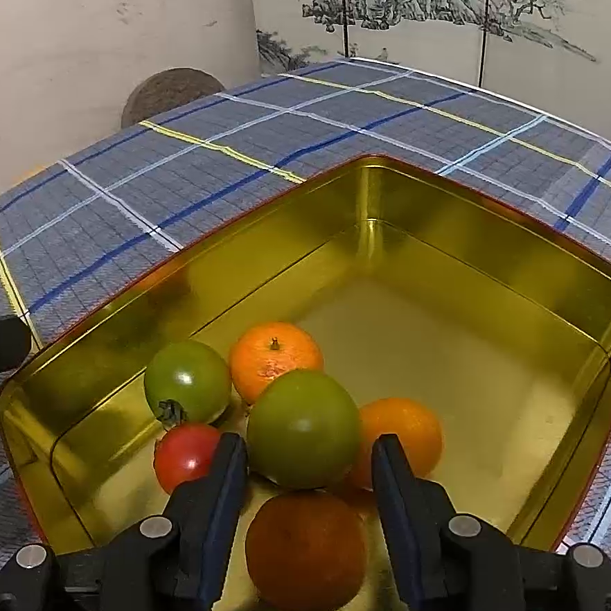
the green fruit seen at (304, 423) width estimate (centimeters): 3
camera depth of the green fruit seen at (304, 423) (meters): 0.11
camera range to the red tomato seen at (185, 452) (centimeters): 14
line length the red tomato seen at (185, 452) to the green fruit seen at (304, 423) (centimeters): 5
